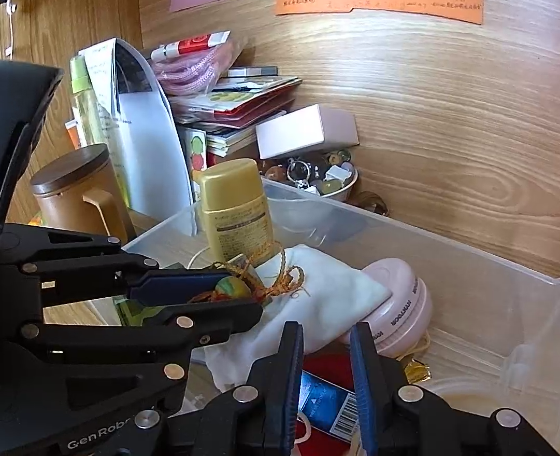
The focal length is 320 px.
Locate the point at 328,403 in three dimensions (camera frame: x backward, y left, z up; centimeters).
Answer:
(-15.0, -2.3, -9.2)

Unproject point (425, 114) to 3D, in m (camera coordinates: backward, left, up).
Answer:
(-0.263, -0.131, 0.108)

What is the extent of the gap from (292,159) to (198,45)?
0.165m

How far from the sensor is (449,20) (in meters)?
0.204

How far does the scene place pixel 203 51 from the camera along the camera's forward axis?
291 millimetres

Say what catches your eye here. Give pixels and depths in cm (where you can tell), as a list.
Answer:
- clear plastic bin (525, 303)
- blue barcode pack (328, 402): 15.0 cm
- white cloth pouch (328, 293): 16.0 cm
- brown lidded mug (73, 195): 24.1 cm
- gourd charm (232, 287): 16.1 cm
- yellow bottle (238, 210): 21.0 cm

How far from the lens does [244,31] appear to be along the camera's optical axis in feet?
1.076

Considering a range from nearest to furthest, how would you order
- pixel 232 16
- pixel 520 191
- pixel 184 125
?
1. pixel 520 191
2. pixel 184 125
3. pixel 232 16

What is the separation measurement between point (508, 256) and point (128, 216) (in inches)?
15.54

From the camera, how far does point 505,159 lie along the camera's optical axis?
233 mm

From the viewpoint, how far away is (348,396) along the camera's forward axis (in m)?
0.149

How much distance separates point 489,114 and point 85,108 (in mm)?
427

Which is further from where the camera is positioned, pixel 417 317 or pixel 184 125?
pixel 184 125

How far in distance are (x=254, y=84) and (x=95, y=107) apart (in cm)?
20.6

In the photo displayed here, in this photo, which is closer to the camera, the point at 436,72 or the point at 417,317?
the point at 417,317

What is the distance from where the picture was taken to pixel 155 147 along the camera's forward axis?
0.314 m

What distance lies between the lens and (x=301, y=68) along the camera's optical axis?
0.315 m

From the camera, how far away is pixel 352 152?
328 mm
